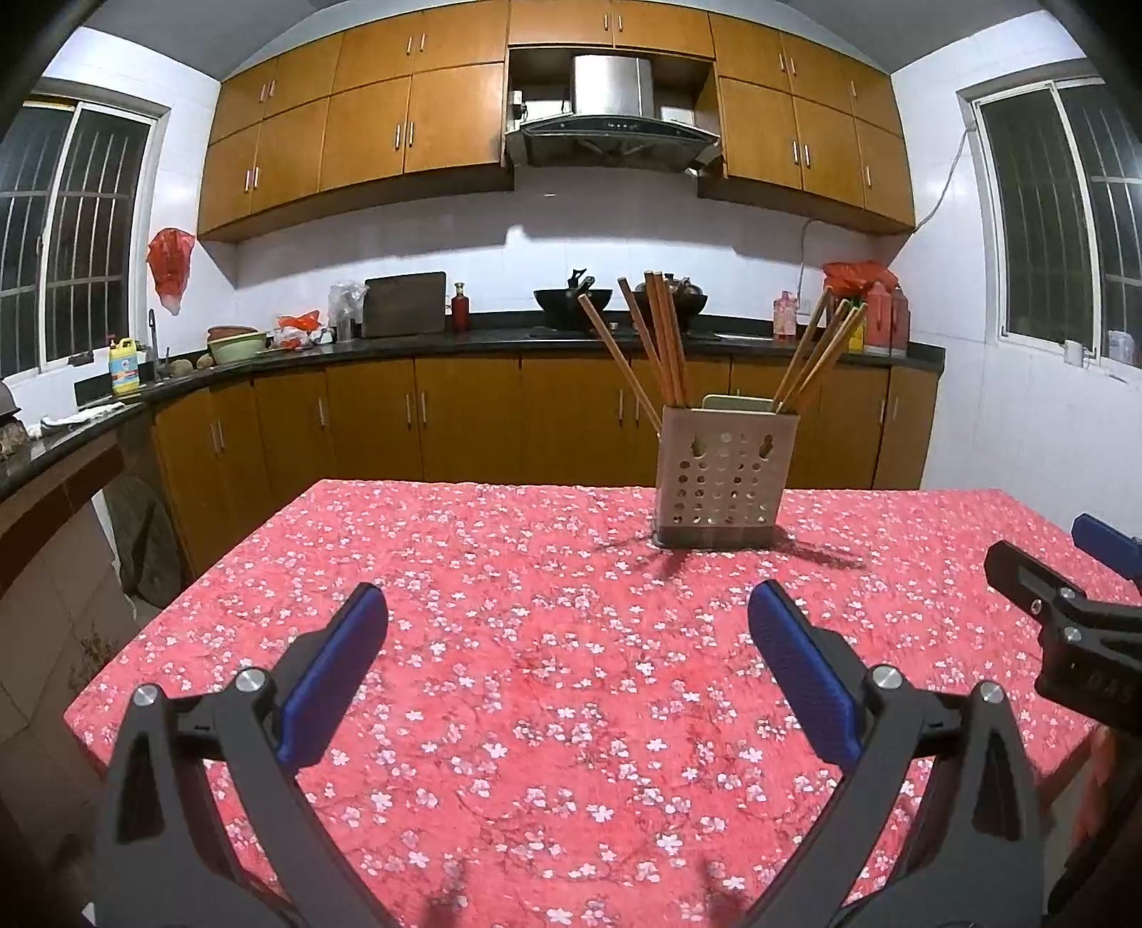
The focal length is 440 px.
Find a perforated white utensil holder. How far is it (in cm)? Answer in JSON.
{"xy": [723, 462], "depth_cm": 39.4}
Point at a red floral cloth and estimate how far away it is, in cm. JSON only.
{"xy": [569, 736], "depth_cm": 21.9}
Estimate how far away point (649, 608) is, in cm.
33.8
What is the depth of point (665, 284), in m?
0.307
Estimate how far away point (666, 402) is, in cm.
37.9
